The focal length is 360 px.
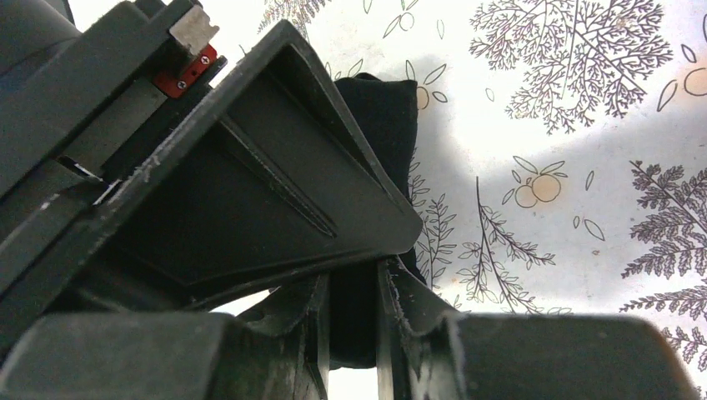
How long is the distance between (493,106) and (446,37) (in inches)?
1.32

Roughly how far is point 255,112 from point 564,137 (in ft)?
0.353

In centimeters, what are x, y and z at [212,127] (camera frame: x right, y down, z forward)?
(-3.1, -1.6, 7.7)

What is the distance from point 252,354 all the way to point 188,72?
84mm

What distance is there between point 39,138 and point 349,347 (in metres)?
0.110

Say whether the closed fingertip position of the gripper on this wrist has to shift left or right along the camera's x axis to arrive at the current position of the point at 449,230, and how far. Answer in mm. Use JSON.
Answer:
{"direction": "right", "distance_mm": 40}

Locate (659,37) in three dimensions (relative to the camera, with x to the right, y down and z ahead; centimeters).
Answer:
(9.5, -5.2, 11.2)

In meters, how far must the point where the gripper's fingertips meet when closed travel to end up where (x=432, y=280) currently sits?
0.040

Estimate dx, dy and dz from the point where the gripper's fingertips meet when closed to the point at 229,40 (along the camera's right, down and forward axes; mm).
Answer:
(-68, -107, 44)

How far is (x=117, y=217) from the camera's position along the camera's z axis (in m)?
0.062

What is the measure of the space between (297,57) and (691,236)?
0.135 m

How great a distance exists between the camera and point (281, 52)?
7.8cm

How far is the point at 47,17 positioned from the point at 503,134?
0.138m

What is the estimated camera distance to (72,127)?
0.222ft

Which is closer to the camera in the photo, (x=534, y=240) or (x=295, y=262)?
(x=295, y=262)

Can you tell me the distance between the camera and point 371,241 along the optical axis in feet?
0.365

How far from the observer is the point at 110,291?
6.9 cm

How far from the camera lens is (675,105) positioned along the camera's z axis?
0.370 feet

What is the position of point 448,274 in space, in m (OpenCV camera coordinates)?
(0.040, 0.031, 0.158)

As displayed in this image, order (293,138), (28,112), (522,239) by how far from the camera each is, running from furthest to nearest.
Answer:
(522,239) > (293,138) > (28,112)

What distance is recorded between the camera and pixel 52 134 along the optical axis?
66 mm

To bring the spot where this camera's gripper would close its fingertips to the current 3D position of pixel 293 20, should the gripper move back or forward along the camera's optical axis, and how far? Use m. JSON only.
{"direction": "forward", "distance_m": 0.023}

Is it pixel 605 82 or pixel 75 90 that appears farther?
pixel 605 82

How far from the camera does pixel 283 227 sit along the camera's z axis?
0.304ft

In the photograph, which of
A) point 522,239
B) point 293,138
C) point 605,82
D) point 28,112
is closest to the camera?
point 28,112

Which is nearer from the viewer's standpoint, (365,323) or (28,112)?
(28,112)

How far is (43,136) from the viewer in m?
0.065
